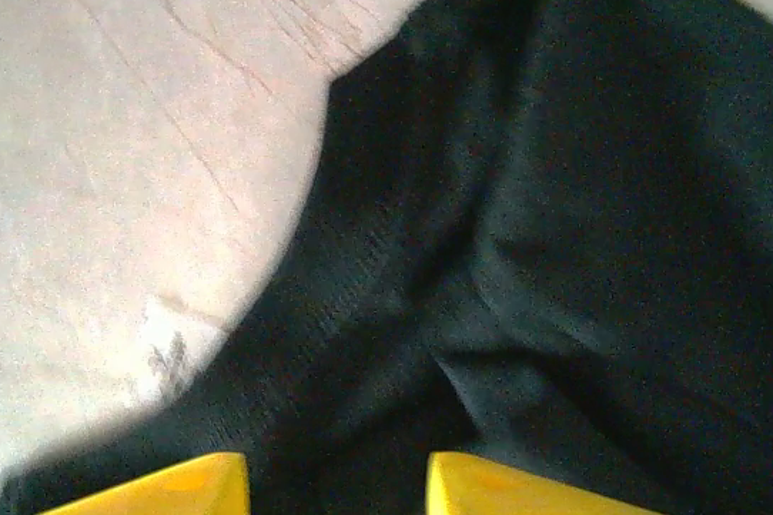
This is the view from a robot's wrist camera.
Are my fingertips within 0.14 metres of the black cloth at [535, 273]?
Yep.

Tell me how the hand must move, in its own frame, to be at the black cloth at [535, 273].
Right by 0.042 metres / up by 0.021 metres / forward by 0.036 metres.

